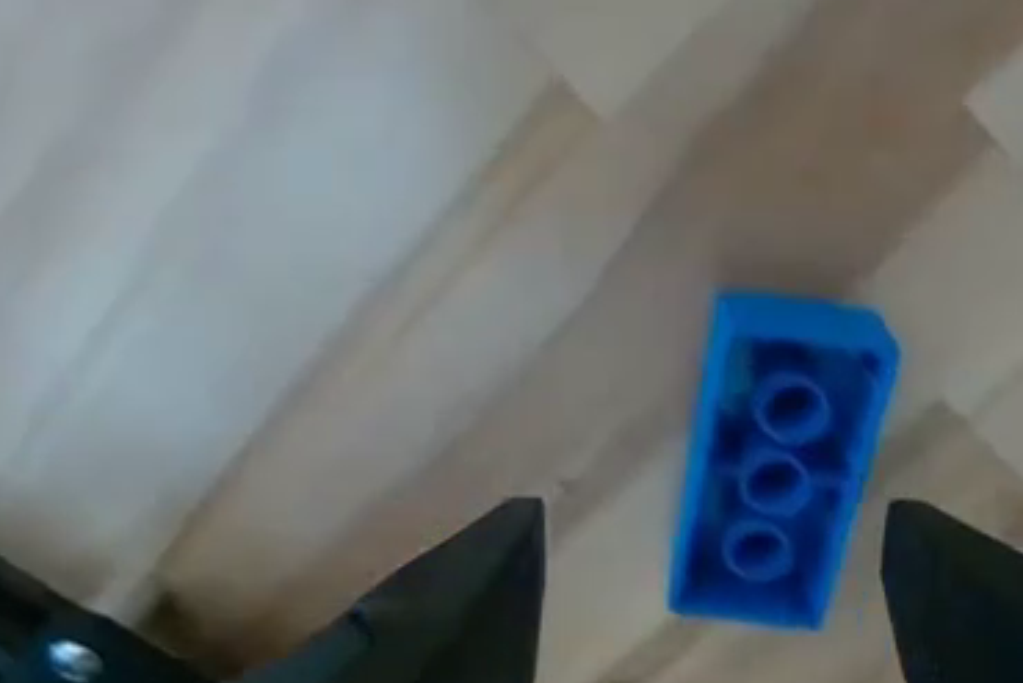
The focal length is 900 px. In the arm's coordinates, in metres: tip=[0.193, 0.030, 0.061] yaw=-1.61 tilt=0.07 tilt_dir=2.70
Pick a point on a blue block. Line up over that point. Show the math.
Blue block: pixel (803, 352)
Spot straight below the gripper: (712, 363)
Error right in the picture: about 0.017 m
Error up in the picture: about 0.003 m
Picture right, in the arm's axes = (cos(yaw), sin(yaw)) = (cos(-1.61), sin(-1.61)) = (-0.039, -0.999)
Picture up, in the arm's axes = (-sin(yaw), cos(yaw)) = (0.999, -0.039)
Move = error right * picture right + error up * picture up = 0.017 * (-0.039, -0.999) + 0.003 * (0.999, -0.039) = (0.002, -0.017) m
New position = tip + move = (0.193, 0.030) + (0.002, -0.017) = (0.195, 0.013) m
Length of the move = sqrt(0.002^2 + (-0.017)^2) = 0.017 m
Lined up before the move (within 0.02 m)? 0.017 < 0.02, so yes
